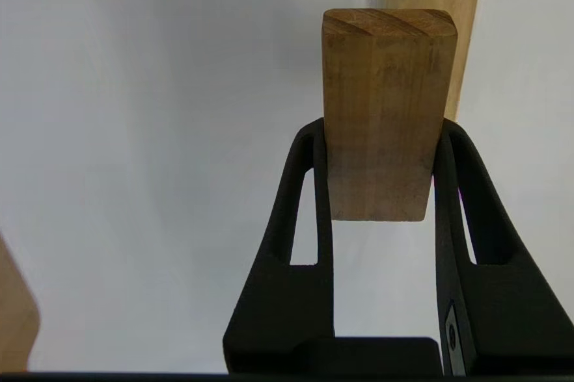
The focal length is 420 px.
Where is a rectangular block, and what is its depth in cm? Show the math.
Position in the image: (391, 168)
Endpoints: (324, 114), (442, 114)
Apparent size = 442 - 324 = 118 px
Actual size ≈ 3.4 cm
Distance from the camera = focal length · actual size / apparent size = 420 · 3.4 / 118 = 12.1 cm
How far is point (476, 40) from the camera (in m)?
0.205
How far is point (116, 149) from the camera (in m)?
0.202
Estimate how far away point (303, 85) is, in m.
0.202
